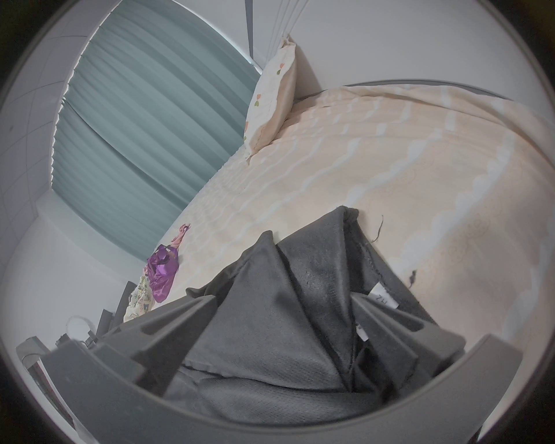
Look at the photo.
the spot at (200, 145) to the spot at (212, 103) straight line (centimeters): 41.7
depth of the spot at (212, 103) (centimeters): 106.4
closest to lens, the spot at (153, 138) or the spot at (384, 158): spot at (384, 158)
